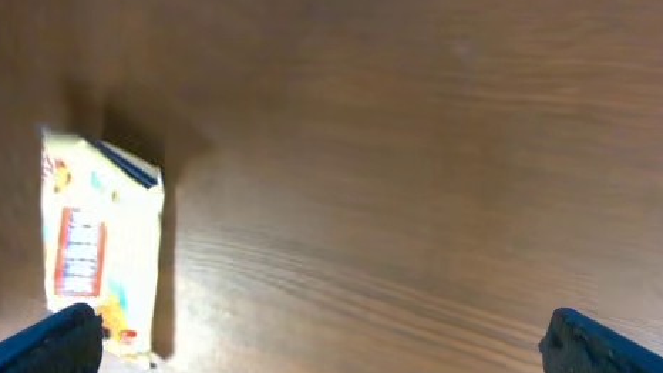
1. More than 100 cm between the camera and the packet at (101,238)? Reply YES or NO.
NO
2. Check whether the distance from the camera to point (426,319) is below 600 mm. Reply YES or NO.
YES
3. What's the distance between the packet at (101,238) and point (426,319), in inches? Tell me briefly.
The estimated distance from point (426,319) to the packet at (101,238) is 11.8 in.
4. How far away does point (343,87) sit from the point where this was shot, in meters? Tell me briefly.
Measured from the camera, point (343,87) is 0.332 m away.
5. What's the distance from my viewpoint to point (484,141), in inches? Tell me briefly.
Along the camera's viewing axis, point (484,141) is 11.8 in out.
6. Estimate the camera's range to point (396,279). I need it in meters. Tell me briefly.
Point (396,279) appears at a camera distance of 0.342 m.
